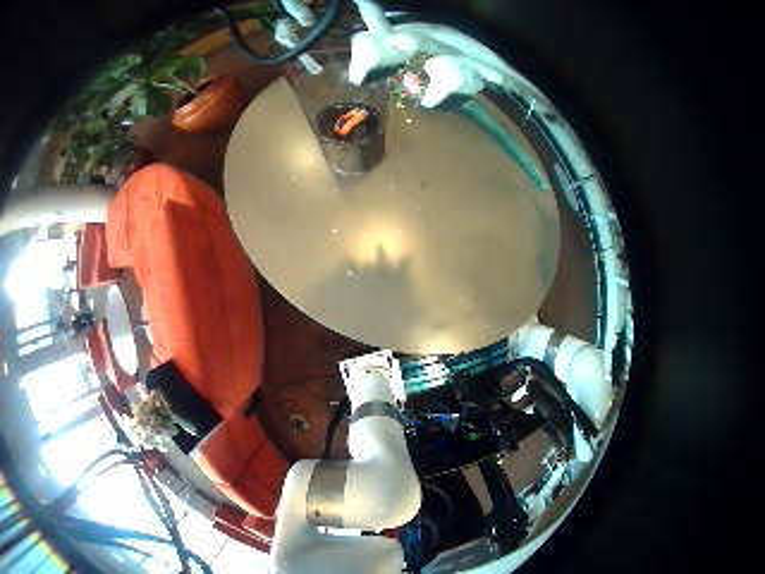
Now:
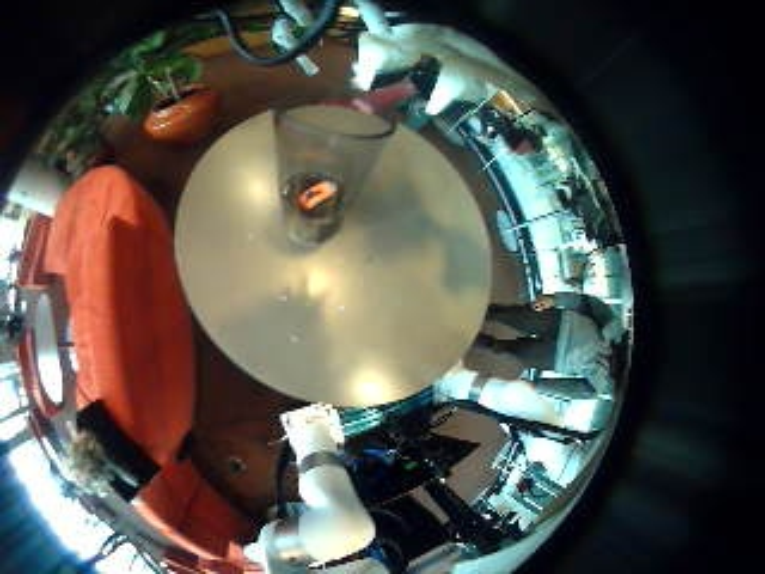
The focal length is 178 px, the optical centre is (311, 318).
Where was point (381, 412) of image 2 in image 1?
[449, 369]
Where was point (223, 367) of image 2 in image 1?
[289, 328]
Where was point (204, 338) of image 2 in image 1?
[270, 301]
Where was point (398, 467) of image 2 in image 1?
[459, 436]
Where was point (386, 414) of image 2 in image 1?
[454, 373]
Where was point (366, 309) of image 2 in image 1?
[428, 238]
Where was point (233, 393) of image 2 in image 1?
[298, 353]
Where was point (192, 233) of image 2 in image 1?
[239, 189]
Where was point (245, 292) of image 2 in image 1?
[295, 232]
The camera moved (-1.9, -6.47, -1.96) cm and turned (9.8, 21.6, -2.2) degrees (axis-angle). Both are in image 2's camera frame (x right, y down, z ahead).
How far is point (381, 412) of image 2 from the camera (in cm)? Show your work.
Match in image 1: (449, 369)
Lens distortion: too large to triangulate
Estimated depth ≈ 44.8 cm
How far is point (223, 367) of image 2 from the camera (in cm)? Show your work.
Match in image 1: (289, 328)
Lens distortion: too large to triangulate
Estimated depth ≈ 99.5 cm
